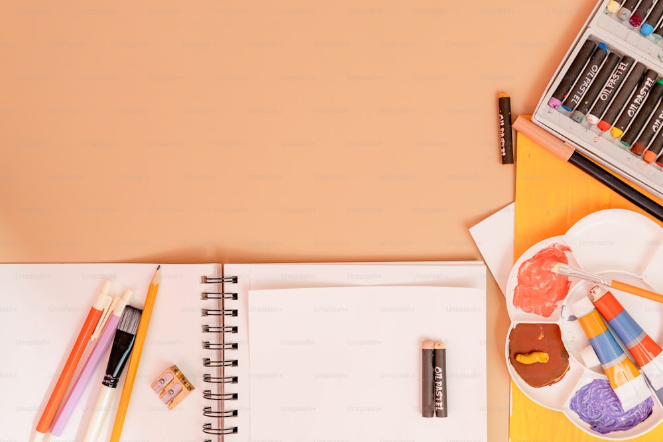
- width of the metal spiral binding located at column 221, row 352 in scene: 1.2 inches
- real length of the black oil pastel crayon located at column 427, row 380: 2.6 inches
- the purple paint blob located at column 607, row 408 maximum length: 2.6 inches
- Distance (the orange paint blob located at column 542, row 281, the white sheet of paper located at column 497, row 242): 2.0 inches
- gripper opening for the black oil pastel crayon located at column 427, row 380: 0.4 inches
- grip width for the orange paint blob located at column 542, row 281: 1.8 inches
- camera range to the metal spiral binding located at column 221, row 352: 21.2 inches
